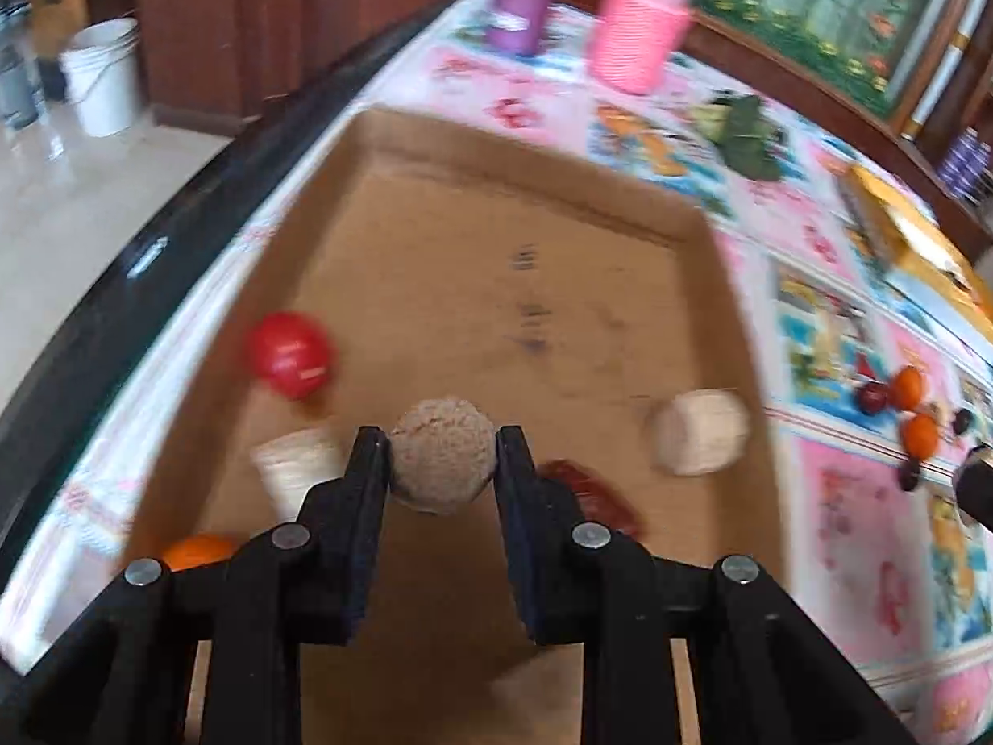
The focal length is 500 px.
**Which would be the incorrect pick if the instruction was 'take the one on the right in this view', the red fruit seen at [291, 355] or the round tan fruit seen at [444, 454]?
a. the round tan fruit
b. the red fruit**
b

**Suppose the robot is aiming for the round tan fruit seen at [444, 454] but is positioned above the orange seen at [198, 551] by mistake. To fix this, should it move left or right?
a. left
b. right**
b

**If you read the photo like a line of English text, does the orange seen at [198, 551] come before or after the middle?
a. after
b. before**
b

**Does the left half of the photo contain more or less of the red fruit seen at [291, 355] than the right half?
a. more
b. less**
a

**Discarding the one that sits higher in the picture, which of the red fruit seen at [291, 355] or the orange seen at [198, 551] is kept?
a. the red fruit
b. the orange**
b

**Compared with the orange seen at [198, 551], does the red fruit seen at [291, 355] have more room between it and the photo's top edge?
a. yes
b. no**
b

